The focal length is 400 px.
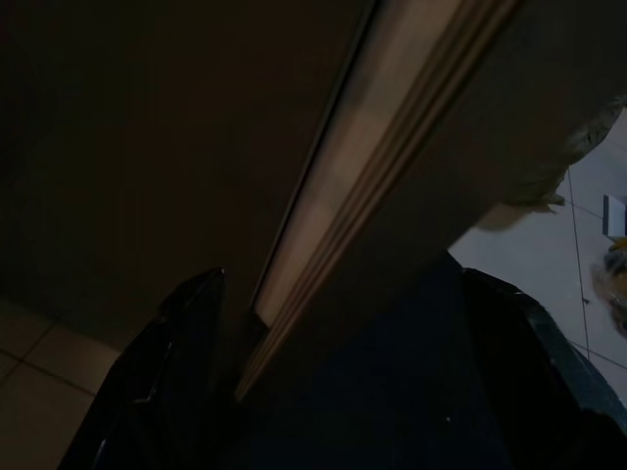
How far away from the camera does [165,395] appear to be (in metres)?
0.070

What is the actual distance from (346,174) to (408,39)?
2.94 inches

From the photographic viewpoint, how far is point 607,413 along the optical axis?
0.062m

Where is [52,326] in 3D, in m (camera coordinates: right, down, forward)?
(-0.479, 0.165, 0.701)

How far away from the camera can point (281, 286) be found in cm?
32.1

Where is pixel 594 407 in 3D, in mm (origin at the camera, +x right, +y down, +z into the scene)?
(44, 28, 63)

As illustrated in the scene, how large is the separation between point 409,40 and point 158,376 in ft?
0.435

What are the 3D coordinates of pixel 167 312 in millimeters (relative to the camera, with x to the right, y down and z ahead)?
(-34, 17, 87)

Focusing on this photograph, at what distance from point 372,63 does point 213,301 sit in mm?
113

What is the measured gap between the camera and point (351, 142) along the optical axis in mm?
189

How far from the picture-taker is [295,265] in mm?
286

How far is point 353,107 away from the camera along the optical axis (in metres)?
0.178

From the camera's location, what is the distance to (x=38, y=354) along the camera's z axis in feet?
2.224

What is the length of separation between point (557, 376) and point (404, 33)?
121mm

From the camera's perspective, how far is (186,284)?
0.339 ft

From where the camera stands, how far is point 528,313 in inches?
3.21
